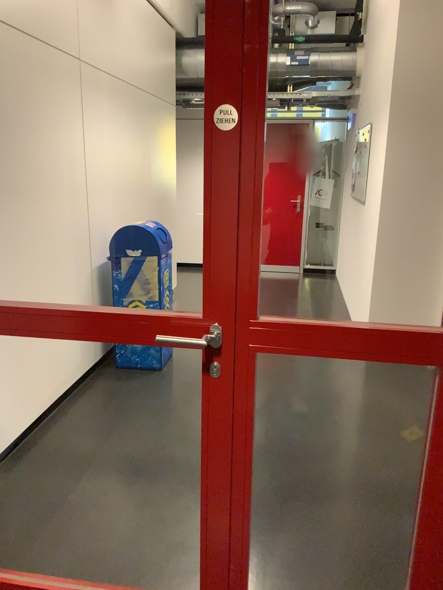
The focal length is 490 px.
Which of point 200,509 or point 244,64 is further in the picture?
point 200,509

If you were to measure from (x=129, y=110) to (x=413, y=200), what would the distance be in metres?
2.43

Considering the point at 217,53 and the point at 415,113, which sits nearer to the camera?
the point at 217,53

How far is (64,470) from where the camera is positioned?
2.47 meters

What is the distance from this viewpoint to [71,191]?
312 cm

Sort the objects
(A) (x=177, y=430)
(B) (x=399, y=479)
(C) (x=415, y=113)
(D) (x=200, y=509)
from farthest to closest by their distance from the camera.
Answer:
(C) (x=415, y=113)
(A) (x=177, y=430)
(B) (x=399, y=479)
(D) (x=200, y=509)

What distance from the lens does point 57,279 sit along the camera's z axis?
3.01 m

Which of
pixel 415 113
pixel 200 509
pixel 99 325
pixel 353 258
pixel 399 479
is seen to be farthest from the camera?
pixel 353 258

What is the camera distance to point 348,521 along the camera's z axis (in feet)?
7.11

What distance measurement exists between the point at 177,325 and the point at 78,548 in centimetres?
119

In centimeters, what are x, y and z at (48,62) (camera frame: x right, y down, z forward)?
(-98, -130, 276)

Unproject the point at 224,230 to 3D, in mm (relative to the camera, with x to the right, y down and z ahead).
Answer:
(4, -163, 1277)

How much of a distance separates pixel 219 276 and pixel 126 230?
93.4 inches

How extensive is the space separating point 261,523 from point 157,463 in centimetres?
66

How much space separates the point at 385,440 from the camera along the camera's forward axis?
2.80 m

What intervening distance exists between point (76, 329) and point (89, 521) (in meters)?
1.14

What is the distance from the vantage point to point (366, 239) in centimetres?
402

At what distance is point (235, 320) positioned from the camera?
52.8 inches

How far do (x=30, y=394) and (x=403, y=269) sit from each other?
9.30ft

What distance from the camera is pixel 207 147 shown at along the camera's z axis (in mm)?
1207

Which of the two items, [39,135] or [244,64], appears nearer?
[244,64]

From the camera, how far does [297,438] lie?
2.83 meters

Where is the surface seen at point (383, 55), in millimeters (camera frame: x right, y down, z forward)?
(1246, -1848, 3818)
